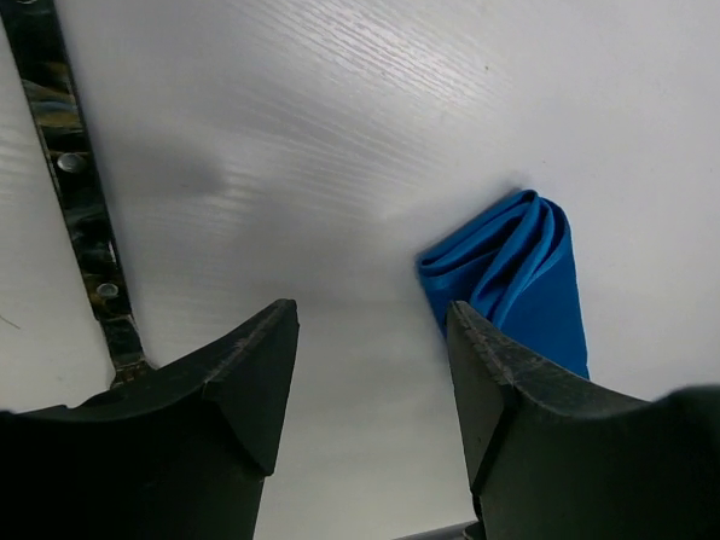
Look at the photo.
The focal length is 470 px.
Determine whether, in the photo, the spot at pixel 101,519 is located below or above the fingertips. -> below
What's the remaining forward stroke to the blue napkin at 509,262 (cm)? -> 7 cm
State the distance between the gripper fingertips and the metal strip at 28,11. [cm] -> 12 cm
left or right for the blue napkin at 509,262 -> right
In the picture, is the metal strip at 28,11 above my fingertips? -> yes
